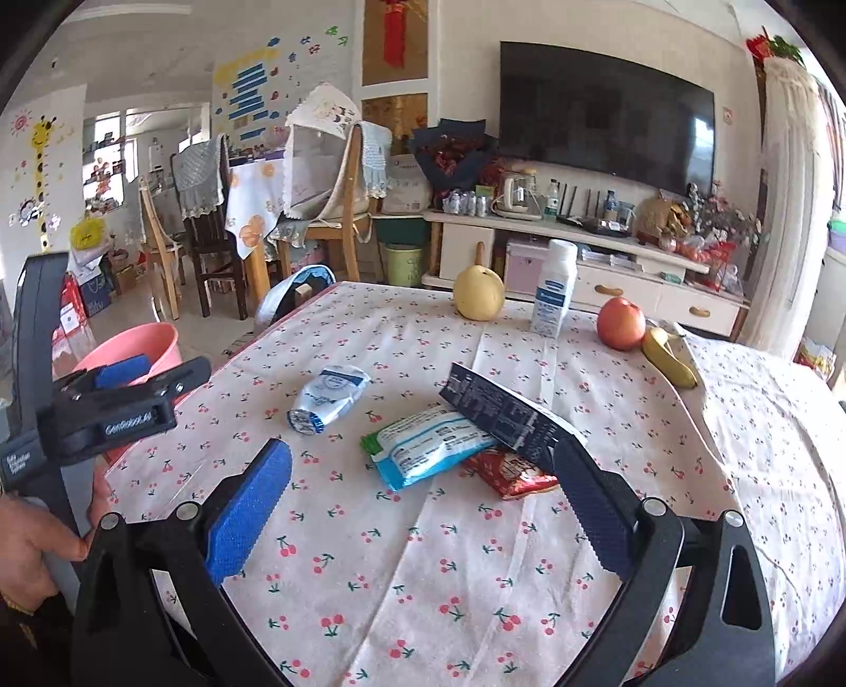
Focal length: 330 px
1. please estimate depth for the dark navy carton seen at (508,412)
248 millimetres or so.
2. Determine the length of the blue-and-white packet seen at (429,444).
Best guess, 86 millimetres.
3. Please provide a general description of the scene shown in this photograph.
The photograph shows a home interior with a cloth-covered table in the foreground, on which fruit, a white bottle and several packets are placed. Black gripper jaws with blue pads extend over the table, and a hand holding a similar device is visible at the left. A television mounted on the wall, a low cabinet and wooden chairs appear in the background.
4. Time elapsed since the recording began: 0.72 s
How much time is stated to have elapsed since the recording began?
0.72 s
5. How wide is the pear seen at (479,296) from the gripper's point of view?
75 millimetres
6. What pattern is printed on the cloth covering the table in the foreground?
Small red cherries
